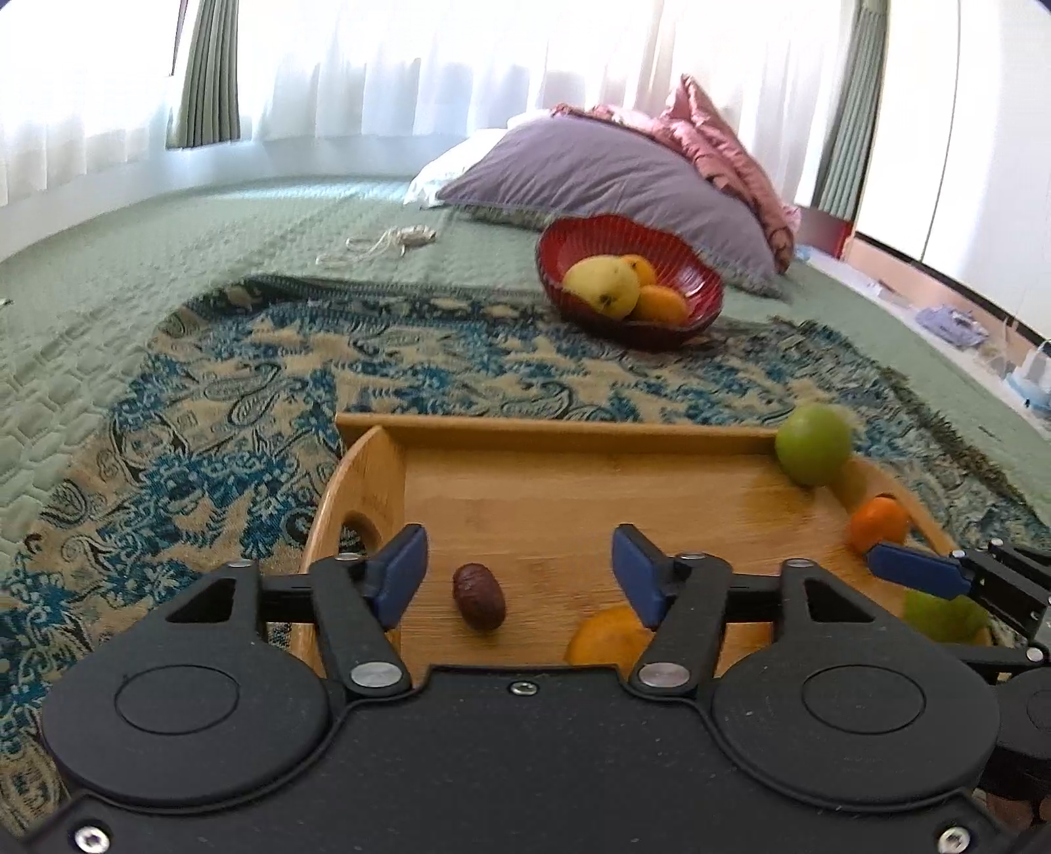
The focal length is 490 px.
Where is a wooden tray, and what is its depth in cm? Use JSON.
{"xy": [565, 427], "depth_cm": 29.7}
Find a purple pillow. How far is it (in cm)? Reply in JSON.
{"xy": [611, 175], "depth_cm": 83.3}
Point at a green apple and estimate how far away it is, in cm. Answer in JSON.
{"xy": [813, 444], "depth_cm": 28.4}
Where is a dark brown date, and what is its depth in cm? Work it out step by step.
Position in the image: (480, 596)
Edges: (456, 606), (501, 588)
Apparent size = √((501 - 456)² + (606 - 588)²) = 48 px
True size ≈ 2.0 cm
Distance from the camera = focal length · true size / apparent size = 490 · 2.0 / 48 = 20.4 cm
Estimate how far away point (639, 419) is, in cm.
36.1
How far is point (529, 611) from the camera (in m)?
0.203
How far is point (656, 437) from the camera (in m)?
0.308
